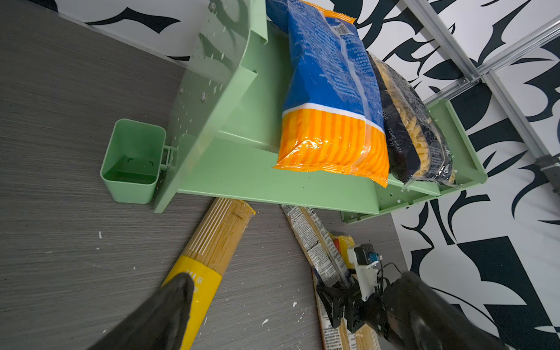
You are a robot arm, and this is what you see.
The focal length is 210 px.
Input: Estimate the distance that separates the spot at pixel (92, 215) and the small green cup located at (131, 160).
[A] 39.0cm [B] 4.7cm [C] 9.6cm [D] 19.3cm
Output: C
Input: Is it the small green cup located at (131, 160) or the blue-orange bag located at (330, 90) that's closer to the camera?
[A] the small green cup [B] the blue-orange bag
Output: B
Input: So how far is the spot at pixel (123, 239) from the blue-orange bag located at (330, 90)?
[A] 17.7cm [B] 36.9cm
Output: B
